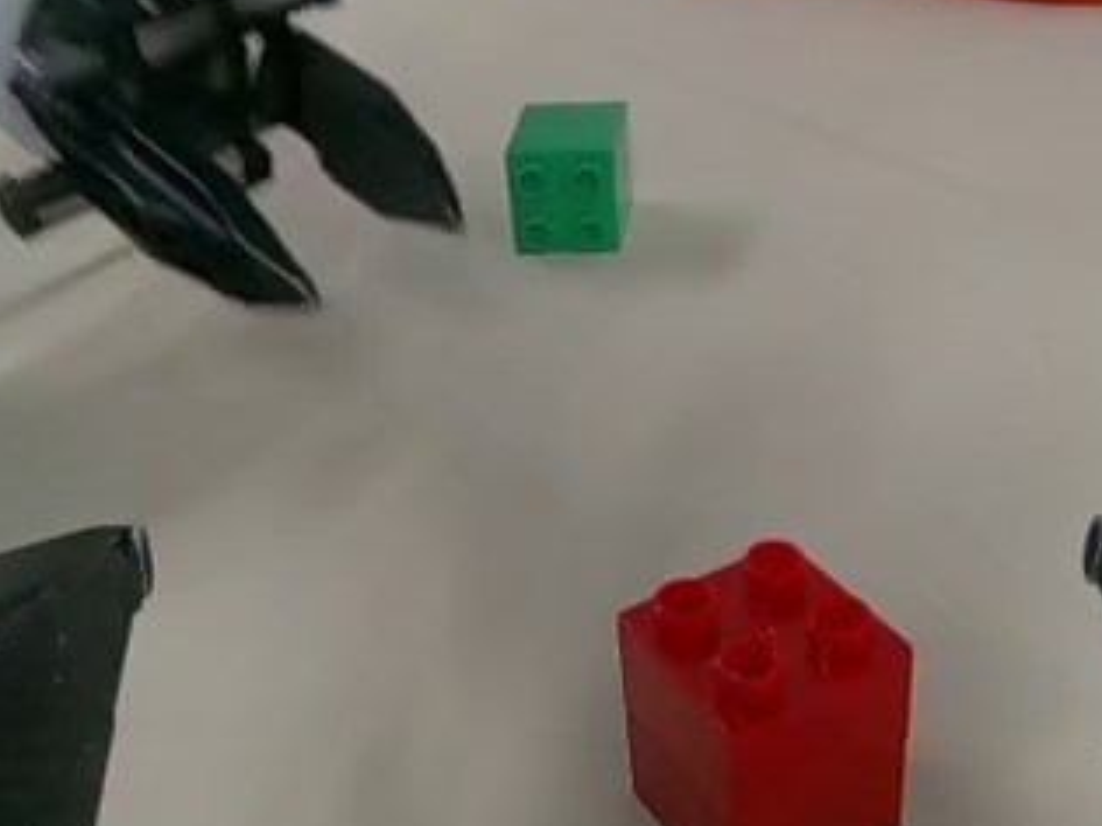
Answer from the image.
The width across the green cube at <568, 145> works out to 0.033 meters.
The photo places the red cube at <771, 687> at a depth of 0.187 meters.
